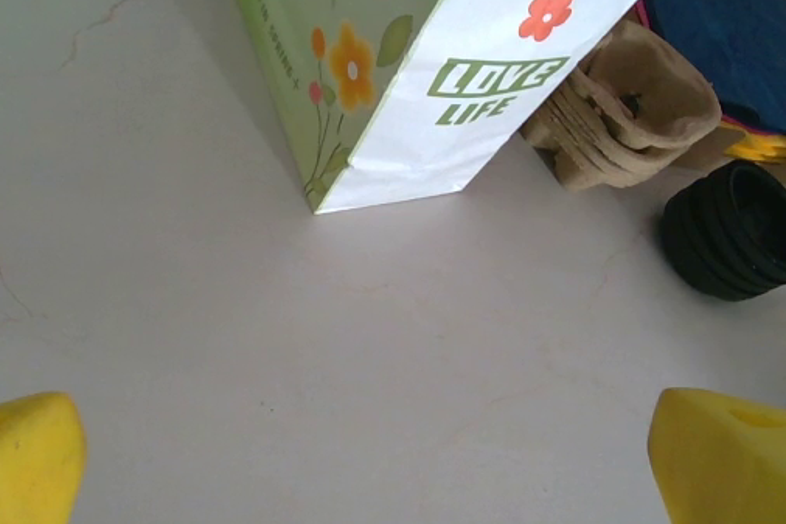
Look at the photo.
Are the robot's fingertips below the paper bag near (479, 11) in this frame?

Yes.

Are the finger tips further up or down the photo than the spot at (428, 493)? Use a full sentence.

In the photo, the finger tips appear further up.

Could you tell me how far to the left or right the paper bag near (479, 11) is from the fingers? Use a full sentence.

The left/right gap between the gripper fingers and the paper bag near (479, 11) measures 5 cm right.

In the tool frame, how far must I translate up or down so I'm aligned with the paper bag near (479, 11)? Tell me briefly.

It's 3 cm up.

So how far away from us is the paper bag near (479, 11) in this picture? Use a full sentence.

The paper bag near (479, 11) has a depth from the camera of 24 cm.

